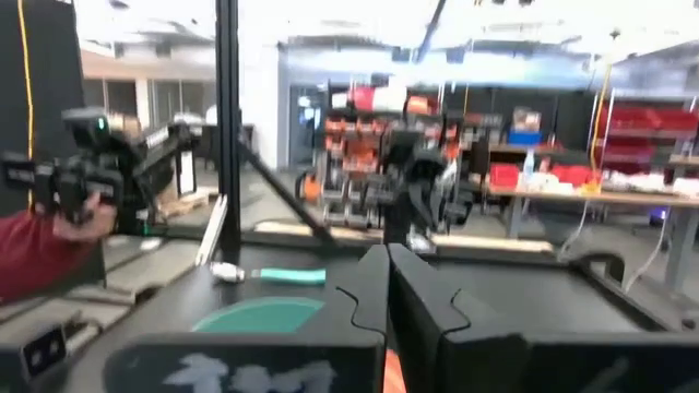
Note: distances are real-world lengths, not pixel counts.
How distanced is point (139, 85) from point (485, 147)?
393.4cm

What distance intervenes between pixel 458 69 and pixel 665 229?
2438mm

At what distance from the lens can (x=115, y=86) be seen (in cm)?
400.3

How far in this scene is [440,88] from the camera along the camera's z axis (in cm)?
381.6

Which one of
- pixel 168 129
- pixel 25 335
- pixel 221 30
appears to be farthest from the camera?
pixel 168 129

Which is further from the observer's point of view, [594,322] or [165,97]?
[165,97]

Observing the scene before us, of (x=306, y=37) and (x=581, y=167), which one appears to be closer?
(x=581, y=167)

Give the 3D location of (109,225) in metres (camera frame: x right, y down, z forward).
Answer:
(-0.435, 0.052, 0.637)

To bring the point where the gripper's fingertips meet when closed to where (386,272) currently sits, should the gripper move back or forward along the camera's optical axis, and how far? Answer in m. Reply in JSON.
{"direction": "back", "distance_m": 0.026}

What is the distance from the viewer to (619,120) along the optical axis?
338.5 centimetres

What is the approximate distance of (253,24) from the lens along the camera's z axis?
429.7cm

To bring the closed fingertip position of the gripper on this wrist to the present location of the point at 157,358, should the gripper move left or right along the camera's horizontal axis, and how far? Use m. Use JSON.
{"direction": "left", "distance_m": 0.030}

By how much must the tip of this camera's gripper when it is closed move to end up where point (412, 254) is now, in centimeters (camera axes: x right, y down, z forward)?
(0.6, -0.3, -1.4)

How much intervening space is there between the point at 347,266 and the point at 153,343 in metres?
0.604

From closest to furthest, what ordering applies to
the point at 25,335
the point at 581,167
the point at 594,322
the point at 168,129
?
the point at 25,335
the point at 594,322
the point at 168,129
the point at 581,167

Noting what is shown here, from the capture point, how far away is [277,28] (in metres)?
4.304

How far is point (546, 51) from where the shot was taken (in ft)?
12.642

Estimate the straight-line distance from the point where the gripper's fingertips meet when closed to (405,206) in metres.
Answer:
0.439

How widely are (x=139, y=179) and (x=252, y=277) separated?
35.4 cm

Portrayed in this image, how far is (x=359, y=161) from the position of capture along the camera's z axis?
6.624 ft

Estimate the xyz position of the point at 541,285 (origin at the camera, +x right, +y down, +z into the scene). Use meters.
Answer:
(0.321, 0.149, 0.594)

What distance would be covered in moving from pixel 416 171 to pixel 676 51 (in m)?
4.764

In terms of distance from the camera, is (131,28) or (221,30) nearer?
(221,30)

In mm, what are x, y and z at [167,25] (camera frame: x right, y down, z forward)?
(-2087, -1956, 4023)

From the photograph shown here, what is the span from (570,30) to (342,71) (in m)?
2.533

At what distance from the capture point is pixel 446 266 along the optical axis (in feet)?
2.129

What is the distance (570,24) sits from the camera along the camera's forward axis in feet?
12.251
